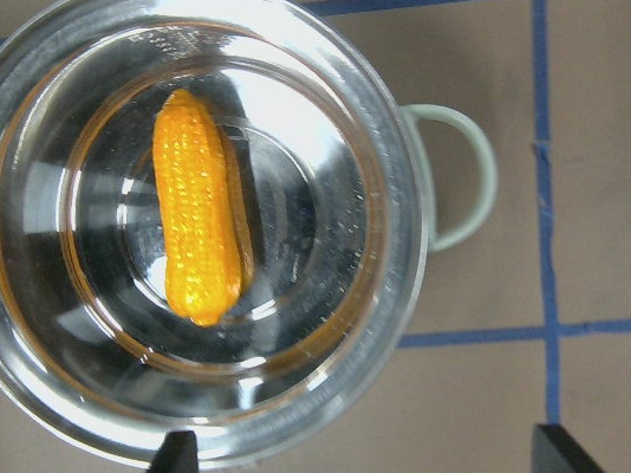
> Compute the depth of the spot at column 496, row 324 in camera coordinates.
385 millimeters.
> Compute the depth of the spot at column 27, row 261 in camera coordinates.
300 millimeters.
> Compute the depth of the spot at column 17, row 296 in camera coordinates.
290 millimeters.
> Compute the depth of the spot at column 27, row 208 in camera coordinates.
300 millimeters.
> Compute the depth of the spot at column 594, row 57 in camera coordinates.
363 millimeters.
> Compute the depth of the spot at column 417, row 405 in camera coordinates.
395 millimeters.
